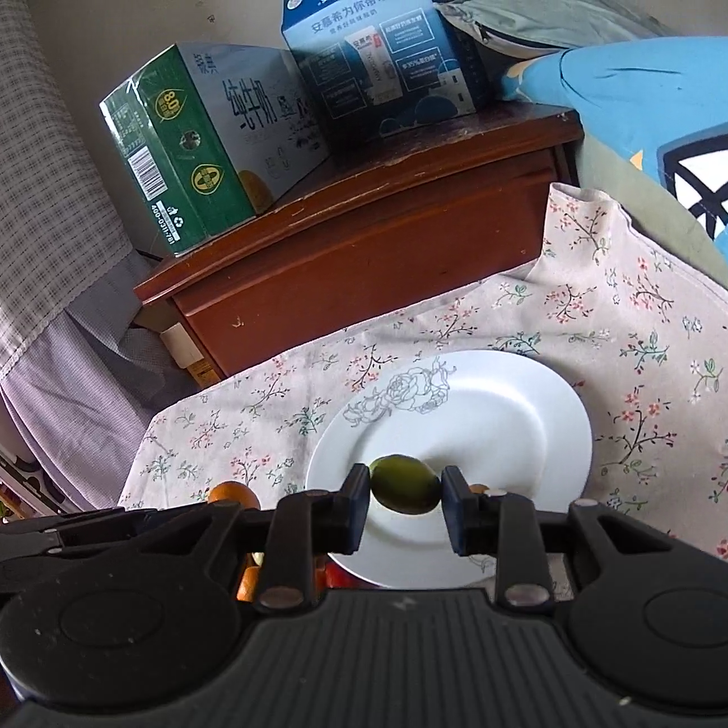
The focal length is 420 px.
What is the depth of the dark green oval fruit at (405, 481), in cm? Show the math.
Actual size ~ 2.0 cm
Opposite edges: (405, 455), (405, 513)
Size in the image = 513 - 455 = 58 px
Distance = focal length * actual size / size in the image = 420 * 2.0 / 58 = 14.5 cm
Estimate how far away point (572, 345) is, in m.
0.31
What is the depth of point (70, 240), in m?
0.47
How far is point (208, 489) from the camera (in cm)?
35.4
